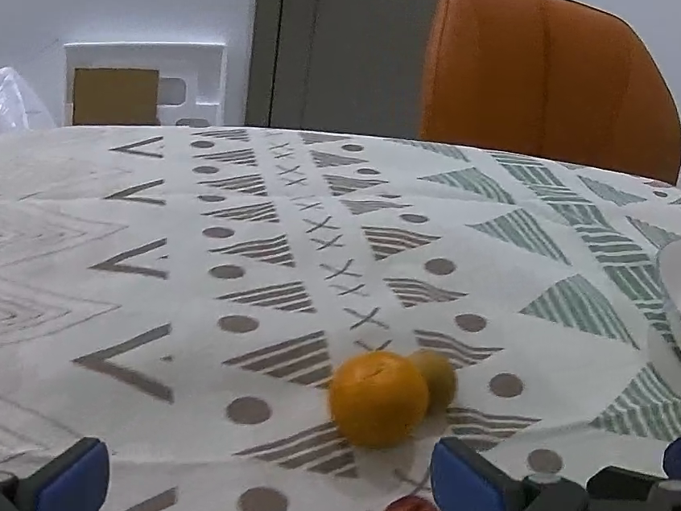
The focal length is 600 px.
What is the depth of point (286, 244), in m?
0.353
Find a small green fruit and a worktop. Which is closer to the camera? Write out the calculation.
Small green fruit: pixel (435, 380), depth ≈ 24.9 cm
Worktop: pixel (22, 283), depth ≈ 30.0 cm
Compare the depths: 24.9 < 30.0
Closer to the camera: small green fruit
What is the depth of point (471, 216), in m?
0.406
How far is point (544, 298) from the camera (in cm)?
33.1
